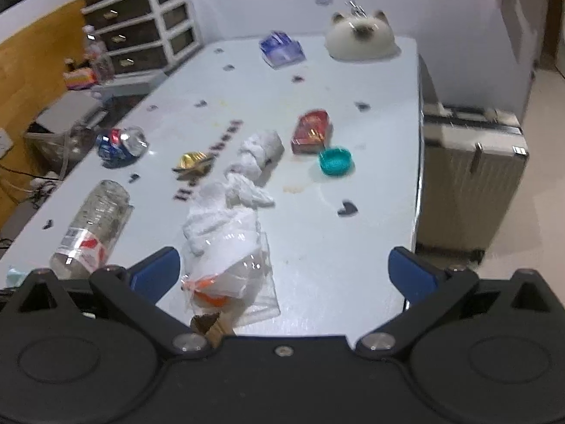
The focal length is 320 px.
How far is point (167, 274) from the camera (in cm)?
11.6
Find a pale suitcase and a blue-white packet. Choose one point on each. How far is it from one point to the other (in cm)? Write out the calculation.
Pale suitcase: at (475, 153), depth ≈ 77.2 cm
Blue-white packet: at (280, 50), depth ≈ 77.6 cm
Difference across the image ≈ 59.0 cm
Depth difference = 77.6 - 77.2 = 0.4 cm
Straight-line distance = √(difference across the image² + depth difference²) = √(59.0² + 0.4²) = 59.0 cm
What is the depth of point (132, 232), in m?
0.456
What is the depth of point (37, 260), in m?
0.433
